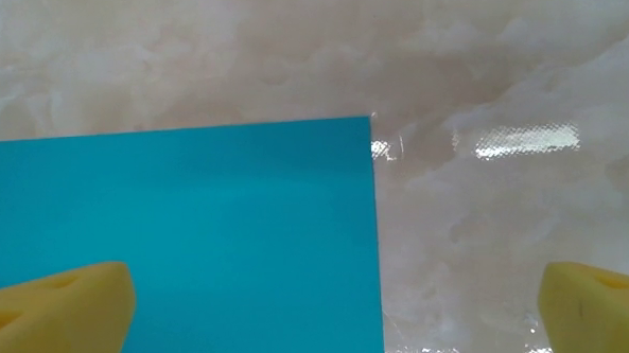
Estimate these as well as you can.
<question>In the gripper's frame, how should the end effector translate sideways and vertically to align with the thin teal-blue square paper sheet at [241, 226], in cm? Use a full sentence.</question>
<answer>The in-plane displacement from the gripper axis to the thin teal-blue square paper sheet at [241, 226] amounts to 3.5 cm left and 2.9 cm down.</answer>
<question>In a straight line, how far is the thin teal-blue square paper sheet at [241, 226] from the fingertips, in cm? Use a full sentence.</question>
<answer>From the end effector fingertips to the thin teal-blue square paper sheet at [241, 226] it is 7.1 cm.</answer>
